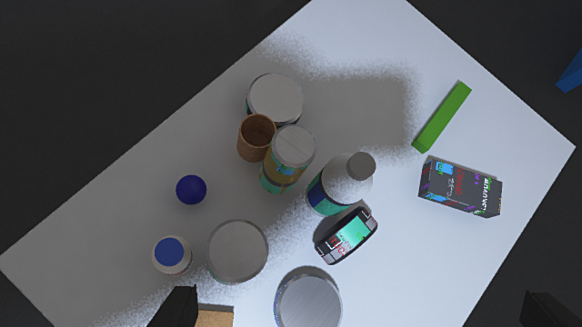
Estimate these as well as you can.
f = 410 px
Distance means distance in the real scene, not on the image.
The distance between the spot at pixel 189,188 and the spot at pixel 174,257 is 4.1 in.
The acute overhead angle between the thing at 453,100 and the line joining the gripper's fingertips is 52°.
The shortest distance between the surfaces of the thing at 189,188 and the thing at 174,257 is 1.8 in.
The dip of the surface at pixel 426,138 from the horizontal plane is 1°.
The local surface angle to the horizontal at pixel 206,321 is 0°.
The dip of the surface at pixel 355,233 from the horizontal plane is 6°.
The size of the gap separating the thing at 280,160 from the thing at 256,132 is 0.2 in.
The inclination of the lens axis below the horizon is 69°.
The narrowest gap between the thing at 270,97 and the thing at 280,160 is 1.6 in.
